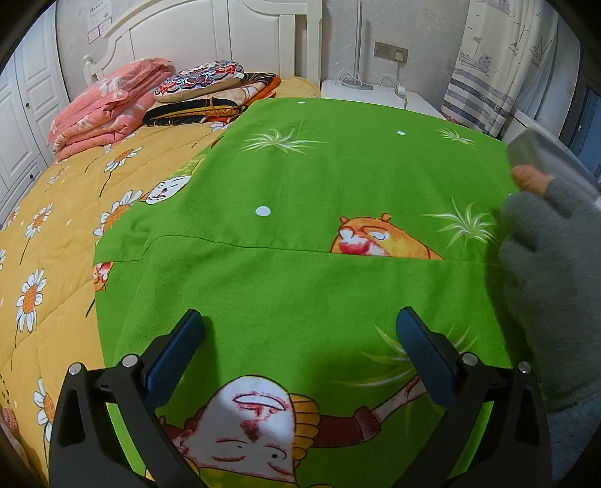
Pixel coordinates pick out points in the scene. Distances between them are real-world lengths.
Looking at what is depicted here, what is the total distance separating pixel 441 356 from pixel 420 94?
4.452 ft

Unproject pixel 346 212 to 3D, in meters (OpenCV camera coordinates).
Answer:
(0.032, -0.024, 0.156)

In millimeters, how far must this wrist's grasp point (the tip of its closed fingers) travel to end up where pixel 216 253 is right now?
59

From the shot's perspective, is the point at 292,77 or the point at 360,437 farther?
the point at 292,77

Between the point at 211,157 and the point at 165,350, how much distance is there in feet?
0.573

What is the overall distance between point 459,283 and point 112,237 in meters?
0.315

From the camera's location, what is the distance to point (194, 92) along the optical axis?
2.016 feet

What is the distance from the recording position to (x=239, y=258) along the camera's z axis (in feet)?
0.439

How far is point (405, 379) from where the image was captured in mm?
93

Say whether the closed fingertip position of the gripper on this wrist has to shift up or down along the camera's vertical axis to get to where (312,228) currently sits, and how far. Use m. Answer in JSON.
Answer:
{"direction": "up", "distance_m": 0.047}

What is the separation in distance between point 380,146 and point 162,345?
0.245m

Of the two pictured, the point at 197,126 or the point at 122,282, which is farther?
the point at 197,126

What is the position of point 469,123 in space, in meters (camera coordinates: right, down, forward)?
(0.721, -0.524, 0.682)

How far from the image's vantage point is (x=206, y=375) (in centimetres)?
9.5

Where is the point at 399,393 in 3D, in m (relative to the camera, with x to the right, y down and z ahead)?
(0.048, 0.071, 0.089)

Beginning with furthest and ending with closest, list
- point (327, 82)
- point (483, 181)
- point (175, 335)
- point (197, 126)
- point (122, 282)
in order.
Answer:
point (327, 82) → point (197, 126) → point (483, 181) → point (122, 282) → point (175, 335)

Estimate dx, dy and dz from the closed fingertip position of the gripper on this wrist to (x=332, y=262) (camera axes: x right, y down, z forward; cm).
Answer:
(1.9, -2.6, 0.2)

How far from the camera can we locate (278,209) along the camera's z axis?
0.157 meters

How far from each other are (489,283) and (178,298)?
201mm

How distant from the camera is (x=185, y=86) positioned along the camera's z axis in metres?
0.595

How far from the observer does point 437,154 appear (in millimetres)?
217

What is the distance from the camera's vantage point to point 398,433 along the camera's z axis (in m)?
0.076

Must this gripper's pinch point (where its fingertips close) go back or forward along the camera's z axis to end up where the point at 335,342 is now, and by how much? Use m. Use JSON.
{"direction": "back", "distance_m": 0.024}

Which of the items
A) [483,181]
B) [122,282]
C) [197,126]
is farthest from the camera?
[197,126]

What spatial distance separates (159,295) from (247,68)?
1232 millimetres

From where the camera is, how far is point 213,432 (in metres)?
0.078

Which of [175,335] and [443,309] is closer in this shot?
[175,335]
